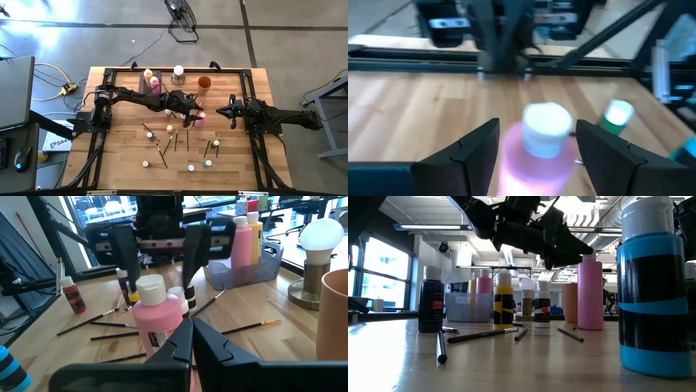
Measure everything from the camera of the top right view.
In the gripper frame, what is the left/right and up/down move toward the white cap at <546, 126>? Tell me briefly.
The move is 0.2 cm right and 1.0 cm up.

